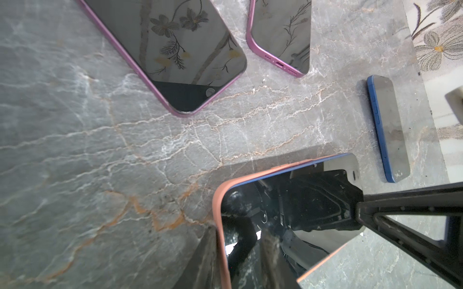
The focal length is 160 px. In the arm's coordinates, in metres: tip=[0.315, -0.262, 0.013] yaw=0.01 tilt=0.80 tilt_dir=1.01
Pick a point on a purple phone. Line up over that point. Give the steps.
Purple phone: pixel (278, 21)
Going straight down, the gripper lands at: (235, 236)
Error right in the picture ~ 0.049 m
Error up in the picture ~ 0.165 m
Picture right, in the arm's axes = (cos(yaw), sin(yaw)) = (cos(0.01), sin(0.01)) = (1.000, 0.010)
Picture up, in the arm's axes = (-sin(yaw), cos(yaw)) = (-0.010, 1.000)
Move = error right * picture right + error up * picture up = 0.049 * (1.000, 0.010) + 0.165 * (-0.010, 1.000) = (0.047, 0.165) m
New position = tip + move = (0.315, -0.262) + (0.047, 0.165) = (0.362, -0.097) m
Distance to move = sqrt(0.047**2 + 0.165**2) = 0.172 m
Lined up before the move (within 0.02 m)? 0.172 >= 0.02, so no
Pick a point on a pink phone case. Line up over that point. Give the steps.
Pink phone case: pixel (132, 63)
Going straight down, the gripper lands at: (235, 236)
Error right in the picture ~ -0.059 m
Error up in the picture ~ 0.089 m
Picture right, in the arm's axes = (cos(yaw), sin(yaw)) = (cos(0.01), sin(0.01)) = (1.000, 0.010)
Picture up, in the arm's axes = (-sin(yaw), cos(yaw)) = (-0.010, 1.000)
Move = error right * picture right + error up * picture up = -0.059 * (1.000, 0.010) + 0.089 * (-0.010, 1.000) = (-0.060, 0.088) m
New position = tip + move = (0.315, -0.262) + (-0.060, 0.088) = (0.255, -0.174) m
Distance to move = sqrt((-0.060)**2 + 0.088**2) = 0.107 m
Lined up before the move (within 0.02 m)? 0.107 >= 0.02, so no
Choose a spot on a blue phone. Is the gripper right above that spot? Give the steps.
Blue phone: pixel (389, 131)
Going straight down, the gripper lands at: (235, 236)
Error right in the picture ~ 0.253 m
Error up in the picture ~ 0.088 m
Picture right, in the arm's axes = (cos(yaw), sin(yaw)) = (cos(0.01), sin(0.01)) = (1.000, 0.010)
Picture up, in the arm's axes = (-sin(yaw), cos(yaw)) = (-0.010, 1.000)
Move = error right * picture right + error up * picture up = 0.253 * (1.000, 0.010) + 0.088 * (-0.010, 1.000) = (0.252, 0.091) m
New position = tip + move = (0.315, -0.262) + (0.252, 0.091) = (0.567, -0.171) m
Distance to move = sqrt(0.252**2 + 0.091**2) = 0.268 m
Lined up (within 0.02 m)? 0.268 >= 0.02, so no
